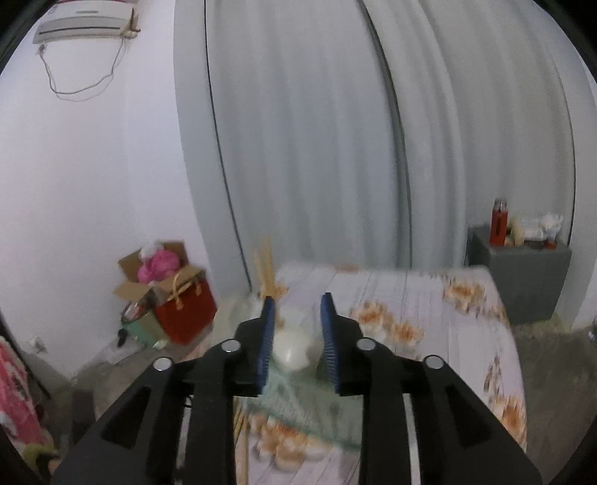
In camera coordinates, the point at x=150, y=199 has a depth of 1.233 m.
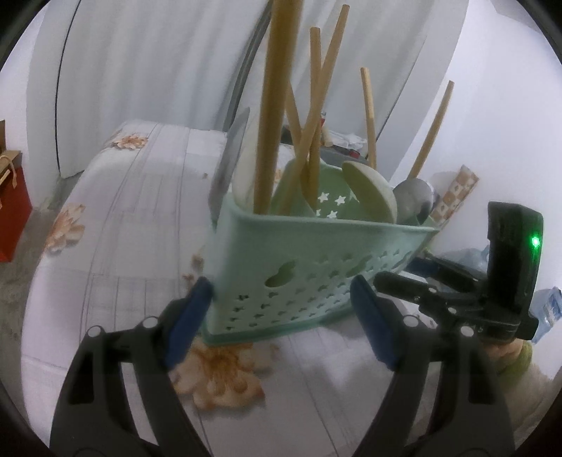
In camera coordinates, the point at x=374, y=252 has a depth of 0.130 m.
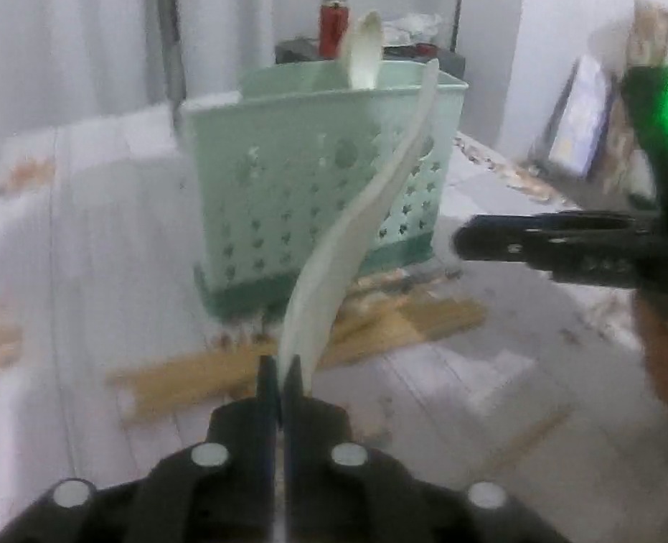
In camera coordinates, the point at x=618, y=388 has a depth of 0.261 m.
